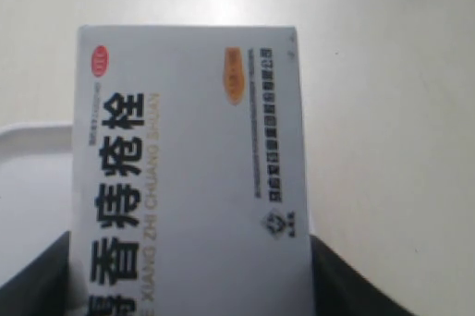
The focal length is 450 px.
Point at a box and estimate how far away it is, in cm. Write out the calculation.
Pixel: (190, 252)
Edge pixels: (73, 206), (306, 206)
Size in the image = 306 - 73 = 233 px
Physical size ≈ 5.0 cm
Distance = focal length · physical size / size in the image = 450 · 5.0 / 233 = 9.7 cm
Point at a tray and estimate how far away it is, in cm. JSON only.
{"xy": [8, 210], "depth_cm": 25.7}
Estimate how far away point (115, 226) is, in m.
0.096
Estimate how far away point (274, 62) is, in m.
0.106
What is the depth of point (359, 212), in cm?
24.9
